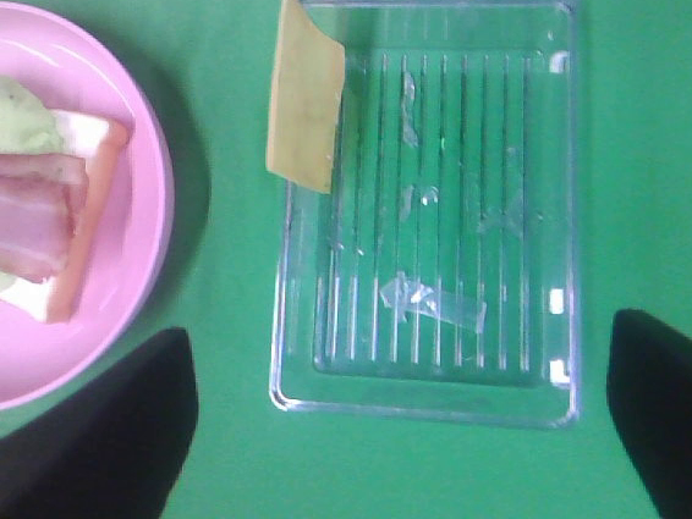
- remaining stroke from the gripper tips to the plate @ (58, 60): 0.252m
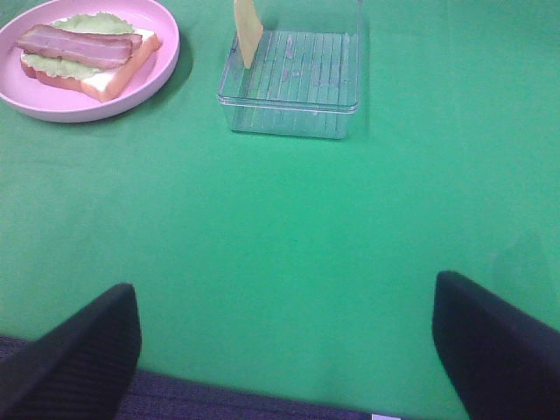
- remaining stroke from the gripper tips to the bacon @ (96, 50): 0.404m
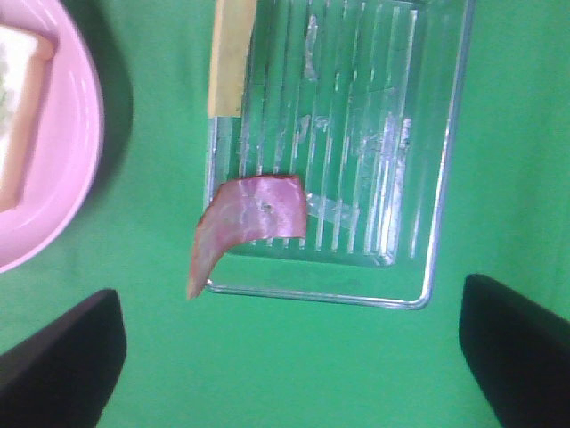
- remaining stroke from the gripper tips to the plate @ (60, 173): 0.171m
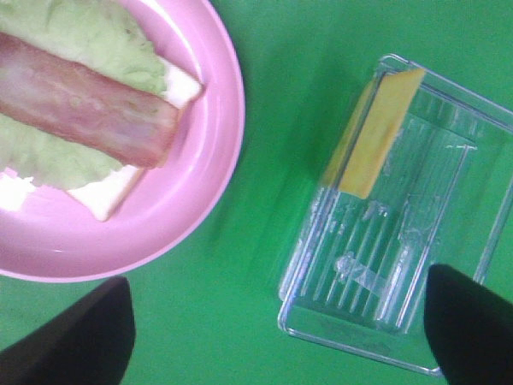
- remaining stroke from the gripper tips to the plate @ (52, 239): 0.148m
